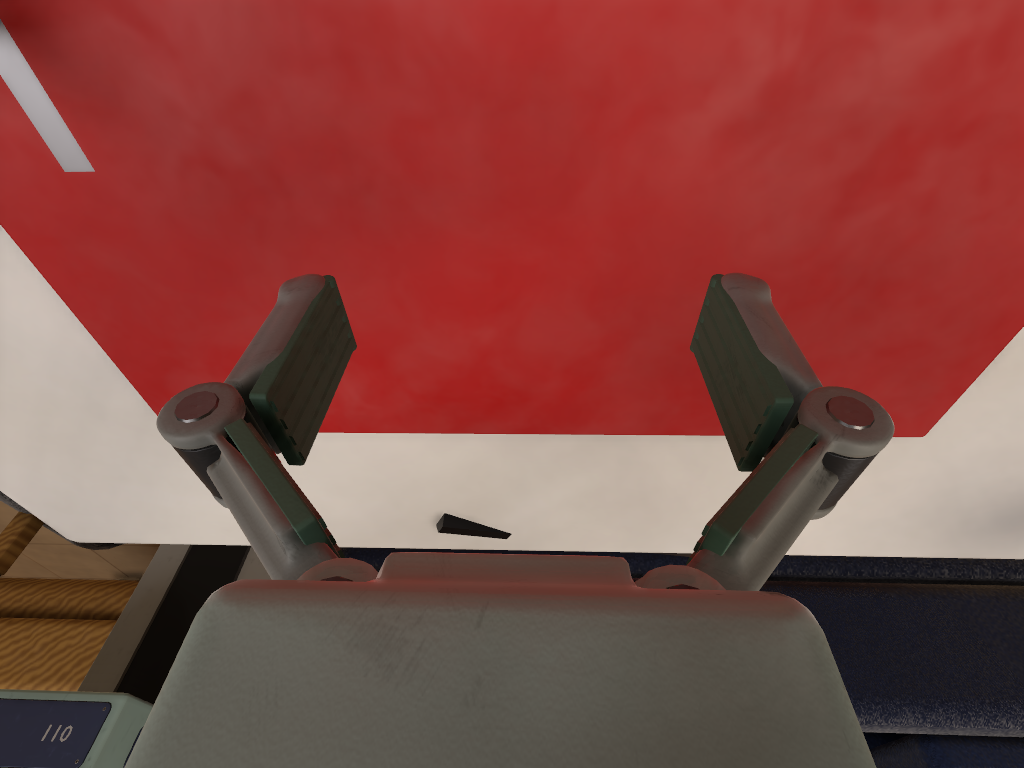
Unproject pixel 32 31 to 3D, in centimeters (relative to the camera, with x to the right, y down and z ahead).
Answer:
(-17.9, -13.2, 18.3)

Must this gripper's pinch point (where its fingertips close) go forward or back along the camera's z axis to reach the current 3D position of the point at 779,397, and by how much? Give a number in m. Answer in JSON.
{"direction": "back", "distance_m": 0.041}

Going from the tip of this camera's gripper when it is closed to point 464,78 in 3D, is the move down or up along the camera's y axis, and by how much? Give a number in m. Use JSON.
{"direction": "up", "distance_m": 0.098}

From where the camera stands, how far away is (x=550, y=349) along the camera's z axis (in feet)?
0.94

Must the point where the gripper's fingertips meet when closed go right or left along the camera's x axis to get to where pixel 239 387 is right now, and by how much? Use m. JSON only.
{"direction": "left", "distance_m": 0.058}

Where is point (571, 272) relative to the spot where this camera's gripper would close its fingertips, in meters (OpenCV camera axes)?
(0.028, -0.036, 0.115)

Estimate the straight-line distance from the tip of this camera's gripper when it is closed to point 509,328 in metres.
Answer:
0.14

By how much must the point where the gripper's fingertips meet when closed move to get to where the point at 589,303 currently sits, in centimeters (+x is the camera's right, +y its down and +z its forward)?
(3.9, -2.3, 12.8)

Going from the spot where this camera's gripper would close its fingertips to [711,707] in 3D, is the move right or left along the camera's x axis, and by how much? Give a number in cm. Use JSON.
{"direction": "right", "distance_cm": 1.7}

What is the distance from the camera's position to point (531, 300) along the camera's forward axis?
0.26m

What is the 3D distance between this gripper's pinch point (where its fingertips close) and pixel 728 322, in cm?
5.3

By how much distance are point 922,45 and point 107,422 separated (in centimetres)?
50.6

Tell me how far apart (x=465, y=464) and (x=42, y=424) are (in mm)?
316

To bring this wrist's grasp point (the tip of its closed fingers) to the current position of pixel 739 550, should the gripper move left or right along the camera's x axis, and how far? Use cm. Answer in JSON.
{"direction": "right", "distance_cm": 3.3}

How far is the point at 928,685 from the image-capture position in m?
1.46

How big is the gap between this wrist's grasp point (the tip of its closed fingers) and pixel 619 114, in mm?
115

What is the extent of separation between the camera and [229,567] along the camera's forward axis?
0.98 meters

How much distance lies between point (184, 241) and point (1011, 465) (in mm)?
561

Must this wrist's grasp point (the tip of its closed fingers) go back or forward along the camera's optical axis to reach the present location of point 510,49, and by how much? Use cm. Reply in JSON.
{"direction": "forward", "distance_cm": 4.8}

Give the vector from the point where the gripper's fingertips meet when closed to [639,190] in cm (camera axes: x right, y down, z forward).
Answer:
(5.4, -6.6, 8.4)
